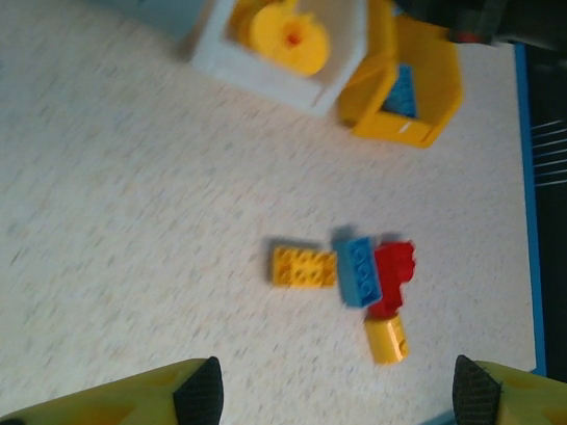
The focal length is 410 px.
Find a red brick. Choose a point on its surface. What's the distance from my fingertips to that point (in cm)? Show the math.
Where the fingertips would meet: pixel (338, 380), depth: about 9.3 cm
Red brick: pixel (394, 275), depth: about 40.9 cm
Ahead = object depth - fingertip depth = 40.9 - 9.3 = 31.6 cm
Right of the fingertips: about 6.1 cm
Down from the fingertips: about 1.0 cm
Total distance = sqrt(ahead^2 + right^2 + down^2) = sqrt(31.6^2 + 6.1^2 + 1.0^2) = 32.2 cm
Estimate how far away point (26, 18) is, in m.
0.237
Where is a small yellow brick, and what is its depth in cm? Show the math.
Pixel: (386, 338)
Edges: (382, 320), (393, 363)
Size in pixels = sqrt((393 - 382)^2 + (363 - 320)^2) = 44 px
True size: about 4.5 cm
Distance = focal length * true size / size in pixels = 410 * 4.5 / 44 = 41.9 cm
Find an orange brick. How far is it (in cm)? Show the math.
Pixel: (304, 265)
Edges: (303, 248), (303, 288)
Size in pixels = 288 - 248 = 40 px
True size: about 3.3 cm
Distance = focal length * true size / size in pixels = 410 * 3.3 / 40 = 33.8 cm
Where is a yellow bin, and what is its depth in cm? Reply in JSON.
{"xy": [432, 108], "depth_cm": 44.1}
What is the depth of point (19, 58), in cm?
23.4
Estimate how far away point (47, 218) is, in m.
0.236
